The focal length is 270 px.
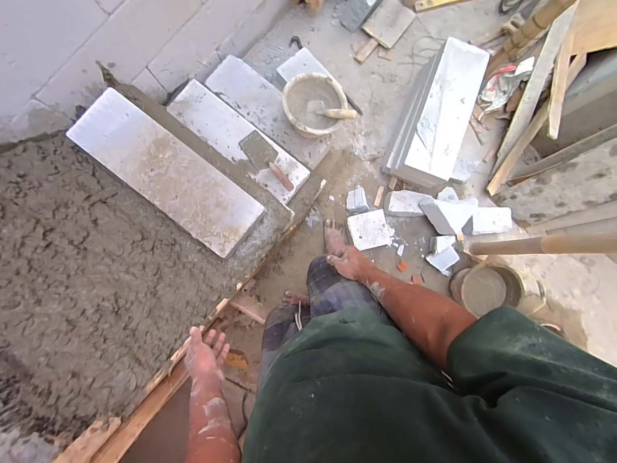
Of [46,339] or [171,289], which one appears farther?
[171,289]

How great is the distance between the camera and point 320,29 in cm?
153.6

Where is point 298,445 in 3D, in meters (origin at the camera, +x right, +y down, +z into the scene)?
(-0.011, 0.235, 0.298)

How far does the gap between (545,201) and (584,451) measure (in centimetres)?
156.8

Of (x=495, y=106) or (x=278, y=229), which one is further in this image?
(x=495, y=106)

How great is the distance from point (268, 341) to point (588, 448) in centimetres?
64.2

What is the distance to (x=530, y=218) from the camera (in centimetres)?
145.2

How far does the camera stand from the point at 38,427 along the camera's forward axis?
1.609ft

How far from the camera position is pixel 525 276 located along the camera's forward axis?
1503 mm

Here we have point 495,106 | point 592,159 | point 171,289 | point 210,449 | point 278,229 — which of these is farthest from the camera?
point 495,106

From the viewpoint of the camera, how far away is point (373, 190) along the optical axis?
1.463 meters

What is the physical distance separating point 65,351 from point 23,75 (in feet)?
2.360

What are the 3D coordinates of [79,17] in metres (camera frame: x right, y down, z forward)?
(-0.614, -0.575, 0.729)

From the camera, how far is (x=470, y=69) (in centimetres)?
124.1

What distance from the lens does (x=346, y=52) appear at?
151.5 centimetres

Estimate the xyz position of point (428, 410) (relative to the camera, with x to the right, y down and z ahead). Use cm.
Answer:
(10.3, 15.3, 23.3)

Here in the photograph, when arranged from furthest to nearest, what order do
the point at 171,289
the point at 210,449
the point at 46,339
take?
the point at 171,289
the point at 46,339
the point at 210,449

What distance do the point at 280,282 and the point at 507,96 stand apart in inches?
63.49

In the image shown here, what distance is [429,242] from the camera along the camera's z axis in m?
1.460

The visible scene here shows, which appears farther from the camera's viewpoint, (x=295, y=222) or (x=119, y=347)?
(x=295, y=222)

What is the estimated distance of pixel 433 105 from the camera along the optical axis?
1.198 meters

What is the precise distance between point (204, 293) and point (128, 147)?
1.689ft

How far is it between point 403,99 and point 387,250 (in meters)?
0.876
